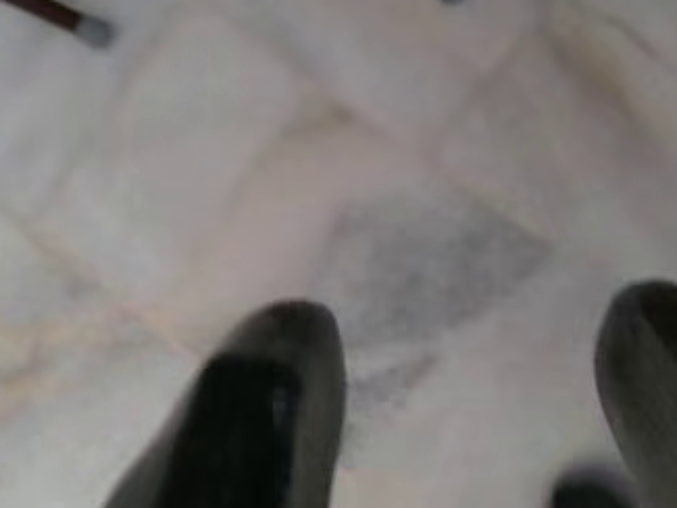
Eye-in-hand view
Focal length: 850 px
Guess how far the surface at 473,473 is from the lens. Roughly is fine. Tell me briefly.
Estimated at 664 millimeters.
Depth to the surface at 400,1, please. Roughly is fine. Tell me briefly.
About 803 millimeters from the camera.
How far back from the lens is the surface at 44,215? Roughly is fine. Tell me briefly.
Roughly 789 millimeters.
